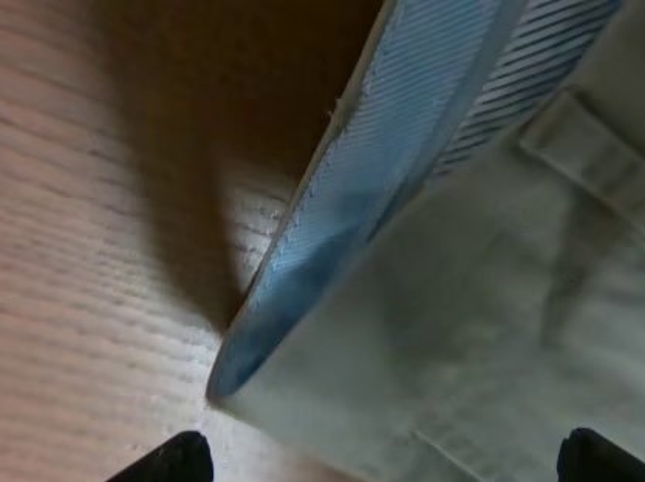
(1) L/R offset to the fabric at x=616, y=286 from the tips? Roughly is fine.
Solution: 2 in right, approximately.
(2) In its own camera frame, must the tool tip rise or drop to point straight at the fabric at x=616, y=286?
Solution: Go up to aim at the fabric at x=616, y=286.
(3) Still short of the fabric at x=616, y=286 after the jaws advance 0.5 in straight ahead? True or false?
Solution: true
